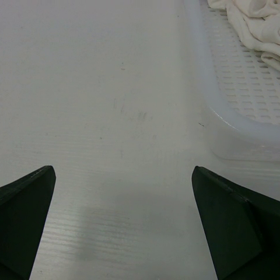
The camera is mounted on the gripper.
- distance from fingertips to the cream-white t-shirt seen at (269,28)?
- 0.270 m
